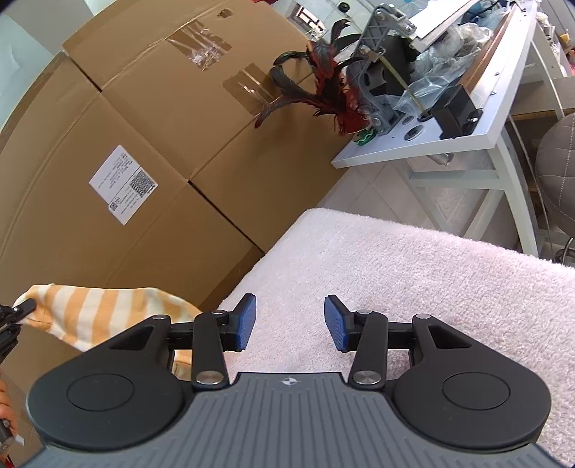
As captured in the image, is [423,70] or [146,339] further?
[423,70]

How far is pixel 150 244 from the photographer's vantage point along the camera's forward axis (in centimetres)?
34.5

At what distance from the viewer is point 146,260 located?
1.139 feet

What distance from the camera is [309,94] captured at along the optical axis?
1.117 ft

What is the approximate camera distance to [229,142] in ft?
1.183

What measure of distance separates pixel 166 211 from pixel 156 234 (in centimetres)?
3.5

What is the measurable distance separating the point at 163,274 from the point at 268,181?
0.208m

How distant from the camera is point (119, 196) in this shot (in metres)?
0.319

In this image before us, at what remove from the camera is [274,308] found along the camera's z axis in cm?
24.2

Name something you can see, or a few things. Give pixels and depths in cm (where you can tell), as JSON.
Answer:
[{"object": "white label", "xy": [124, 184], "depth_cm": 31.8}, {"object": "cluttered white table", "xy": [478, 133], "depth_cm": 16.1}, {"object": "striped garment", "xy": [108, 313]}]

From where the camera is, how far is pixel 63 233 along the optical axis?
0.974ft

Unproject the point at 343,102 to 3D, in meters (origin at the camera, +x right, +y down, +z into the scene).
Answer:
(0.070, -0.177, 0.326)

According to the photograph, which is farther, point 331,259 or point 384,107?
point 384,107

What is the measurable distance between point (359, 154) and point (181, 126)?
9.86 inches

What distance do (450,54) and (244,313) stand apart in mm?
343

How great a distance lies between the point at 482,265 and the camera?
0.349 feet

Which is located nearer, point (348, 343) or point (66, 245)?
point (348, 343)

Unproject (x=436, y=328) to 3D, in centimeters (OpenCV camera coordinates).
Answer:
(4.8, 3.1, 7.5)
